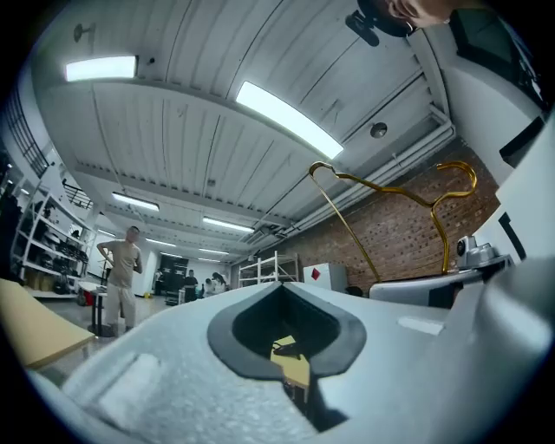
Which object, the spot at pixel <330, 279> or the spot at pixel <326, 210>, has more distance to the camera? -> spot at pixel <326, 210>
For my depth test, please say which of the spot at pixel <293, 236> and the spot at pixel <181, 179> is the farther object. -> spot at pixel <293, 236>
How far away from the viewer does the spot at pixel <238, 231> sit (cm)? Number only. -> 399
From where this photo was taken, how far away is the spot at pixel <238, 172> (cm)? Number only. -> 194
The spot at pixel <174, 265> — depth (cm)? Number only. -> 447
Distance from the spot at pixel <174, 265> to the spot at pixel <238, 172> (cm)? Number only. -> 526
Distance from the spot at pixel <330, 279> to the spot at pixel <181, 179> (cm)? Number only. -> 288
